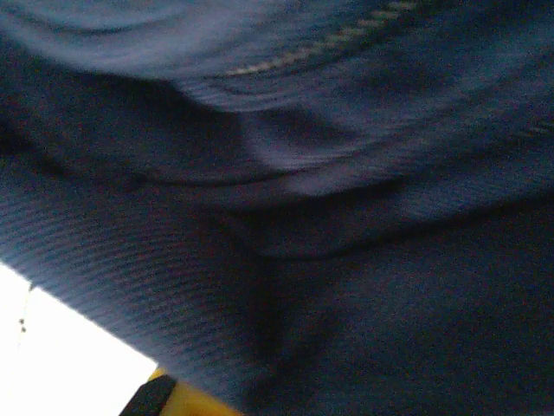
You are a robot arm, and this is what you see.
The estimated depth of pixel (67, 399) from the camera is 21.1 centimetres.
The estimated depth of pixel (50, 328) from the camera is 20.4 centimetres.
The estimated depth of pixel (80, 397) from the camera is 20.3 centimetres.
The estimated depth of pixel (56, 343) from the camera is 20.4 centimetres.
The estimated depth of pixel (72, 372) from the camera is 20.2 centimetres.
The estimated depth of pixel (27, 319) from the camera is 21.4 centimetres.
